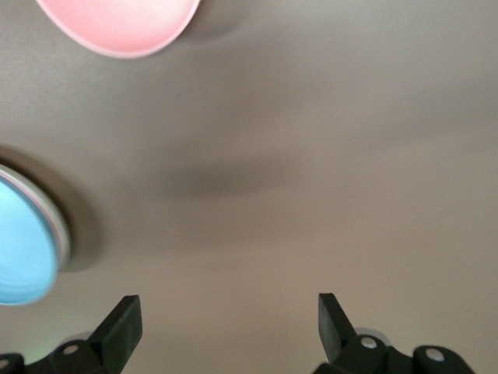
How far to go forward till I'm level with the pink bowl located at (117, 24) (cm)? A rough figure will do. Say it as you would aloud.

eleven centimetres

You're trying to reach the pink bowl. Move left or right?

left

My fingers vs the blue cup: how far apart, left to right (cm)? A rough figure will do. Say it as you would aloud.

twenty-eight centimetres to the left

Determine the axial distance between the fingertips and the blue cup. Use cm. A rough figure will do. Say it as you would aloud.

twenty-two centimetres

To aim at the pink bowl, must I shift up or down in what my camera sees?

up

